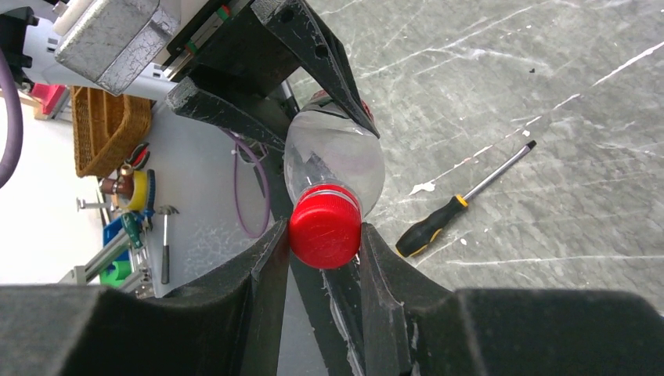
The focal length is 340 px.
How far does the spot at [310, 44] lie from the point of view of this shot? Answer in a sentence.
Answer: From where the picture was taken, the spot at [310, 44] is about 7.4 in away.
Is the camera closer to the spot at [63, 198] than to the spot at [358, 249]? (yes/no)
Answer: no
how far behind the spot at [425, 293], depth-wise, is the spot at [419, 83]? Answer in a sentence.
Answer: From the camera, the spot at [419, 83] is more distant than the spot at [425, 293] by 15.3 in.
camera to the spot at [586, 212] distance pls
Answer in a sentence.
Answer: The spot at [586, 212] sits 13.5 in from the camera.
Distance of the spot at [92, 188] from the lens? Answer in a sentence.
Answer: The distance between the camera and the spot at [92, 188] comes out to 101.5 in.
